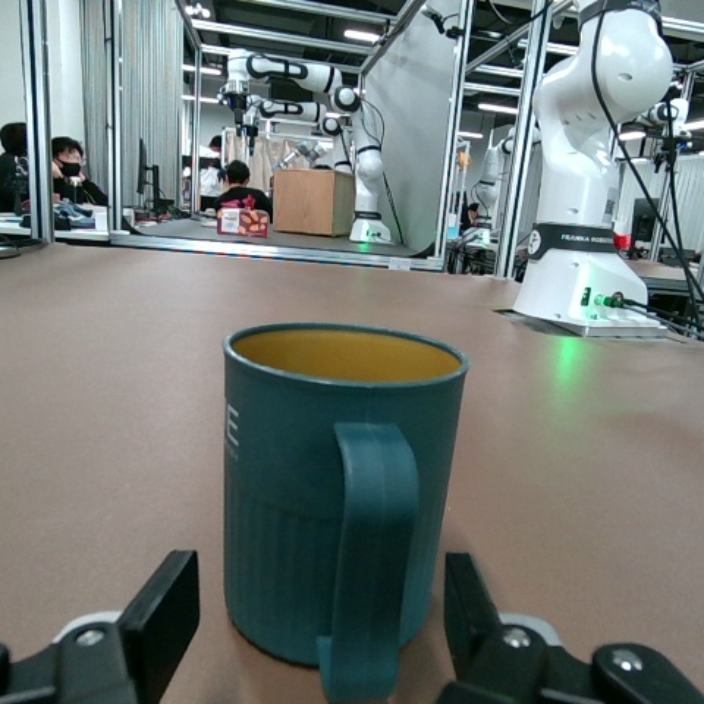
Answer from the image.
Q1. At which pixel can you see the cup, and how far away, in centimetres? Return JSON.
A1. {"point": [308, 497], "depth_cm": 15.5}

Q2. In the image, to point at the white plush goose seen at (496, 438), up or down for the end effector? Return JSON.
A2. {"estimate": null}

